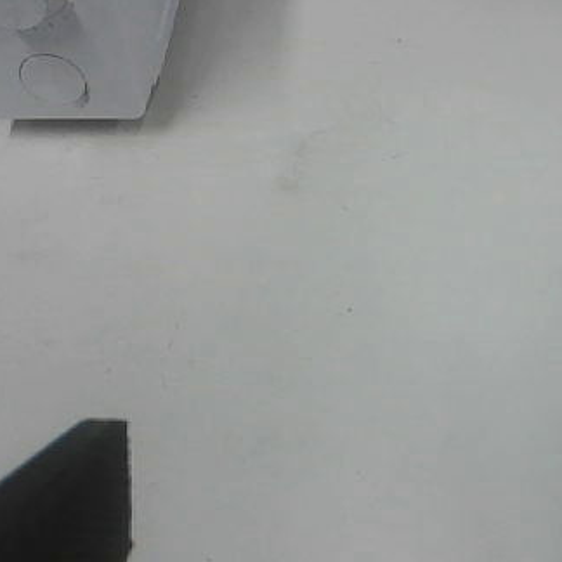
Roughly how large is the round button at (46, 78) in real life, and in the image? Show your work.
Physical span ≈ 3.5 cm
Endpoints: (21, 78), (84, 78)
Span in the image = 84 − 21 = 63 px
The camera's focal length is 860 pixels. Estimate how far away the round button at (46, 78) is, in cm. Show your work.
Depth = focal length × physical span / span in the image = 860 × 3.5 / 63 = 47.8 cm
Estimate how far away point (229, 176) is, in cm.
50.7
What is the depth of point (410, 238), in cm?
47.7
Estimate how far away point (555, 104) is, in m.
0.55
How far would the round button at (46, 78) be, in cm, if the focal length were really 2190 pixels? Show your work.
Depth = focal length × physical span / span in the image = 2190 × 3.5 / 63 = 121.7 cm
